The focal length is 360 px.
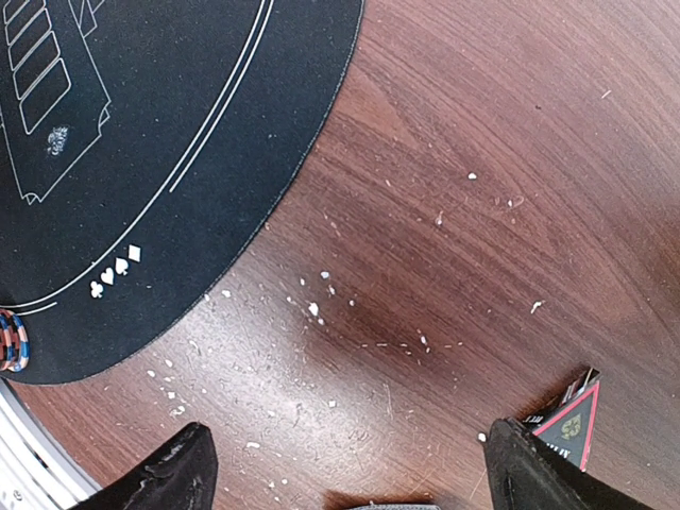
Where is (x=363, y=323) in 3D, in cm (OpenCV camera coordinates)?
(0.8, 3.1, 15.3)

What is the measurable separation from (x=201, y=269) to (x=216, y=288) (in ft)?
0.04

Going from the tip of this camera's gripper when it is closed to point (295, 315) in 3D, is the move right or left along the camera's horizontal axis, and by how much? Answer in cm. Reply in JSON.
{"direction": "left", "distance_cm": 2.3}

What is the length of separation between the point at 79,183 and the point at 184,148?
69 millimetres

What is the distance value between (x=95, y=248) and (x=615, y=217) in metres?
0.27

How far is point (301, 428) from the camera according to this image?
153mm

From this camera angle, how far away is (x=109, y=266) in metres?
0.16

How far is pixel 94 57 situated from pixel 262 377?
0.21 meters

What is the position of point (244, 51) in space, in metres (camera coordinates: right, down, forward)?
(-0.049, -0.098, 0.154)

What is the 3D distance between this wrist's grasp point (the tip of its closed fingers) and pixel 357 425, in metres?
0.07

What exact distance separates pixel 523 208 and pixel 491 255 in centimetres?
2.7

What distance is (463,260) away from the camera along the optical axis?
152 mm

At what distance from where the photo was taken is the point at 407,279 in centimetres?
15.2

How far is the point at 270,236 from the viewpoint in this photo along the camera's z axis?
155 millimetres

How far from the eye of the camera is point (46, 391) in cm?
15.9

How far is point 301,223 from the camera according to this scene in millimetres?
154

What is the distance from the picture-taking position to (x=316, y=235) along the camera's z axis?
0.505 feet

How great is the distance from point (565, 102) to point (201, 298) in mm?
203

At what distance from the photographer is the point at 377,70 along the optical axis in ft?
0.50

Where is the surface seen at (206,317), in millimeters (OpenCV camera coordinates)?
(-63, 30, 155)

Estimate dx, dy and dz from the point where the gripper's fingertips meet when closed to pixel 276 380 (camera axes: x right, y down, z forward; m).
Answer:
(-0.032, 0.003, 0.062)

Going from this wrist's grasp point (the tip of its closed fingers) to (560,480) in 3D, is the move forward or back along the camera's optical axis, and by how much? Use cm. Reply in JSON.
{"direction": "back", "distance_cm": 3.6}
